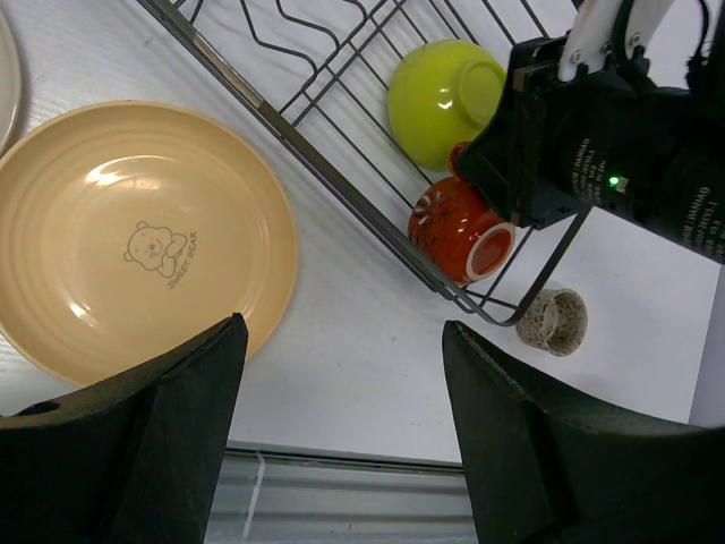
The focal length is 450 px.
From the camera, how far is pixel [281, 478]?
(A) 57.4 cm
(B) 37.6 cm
B
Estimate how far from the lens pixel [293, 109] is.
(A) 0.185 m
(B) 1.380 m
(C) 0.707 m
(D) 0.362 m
D
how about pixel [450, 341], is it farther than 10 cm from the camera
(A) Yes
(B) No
A
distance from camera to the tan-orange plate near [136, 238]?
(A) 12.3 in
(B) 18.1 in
A
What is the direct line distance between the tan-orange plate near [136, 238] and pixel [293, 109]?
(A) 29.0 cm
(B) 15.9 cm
B
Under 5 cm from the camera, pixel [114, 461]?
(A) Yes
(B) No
B
